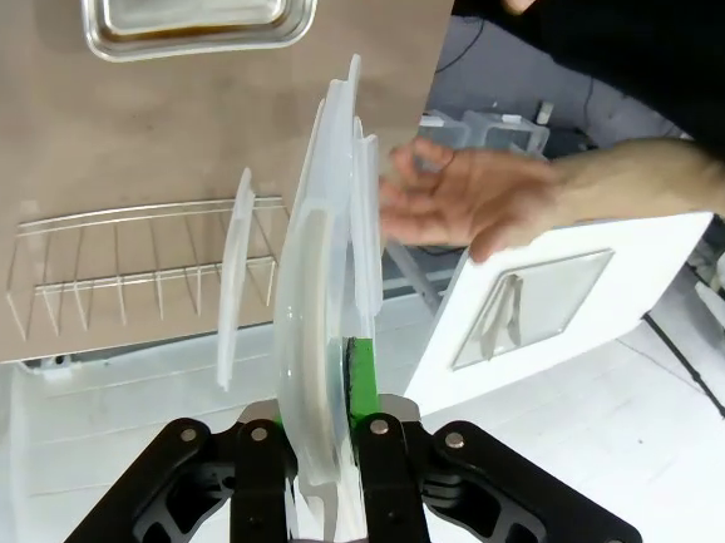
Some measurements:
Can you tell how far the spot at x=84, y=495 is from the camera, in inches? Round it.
46 in.
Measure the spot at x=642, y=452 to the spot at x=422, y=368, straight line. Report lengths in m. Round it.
1.42 m.
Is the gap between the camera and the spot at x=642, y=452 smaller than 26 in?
No.
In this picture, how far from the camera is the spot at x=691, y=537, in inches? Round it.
51 in.
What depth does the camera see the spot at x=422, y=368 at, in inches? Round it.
37 in.
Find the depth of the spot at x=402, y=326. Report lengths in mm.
2040 mm.
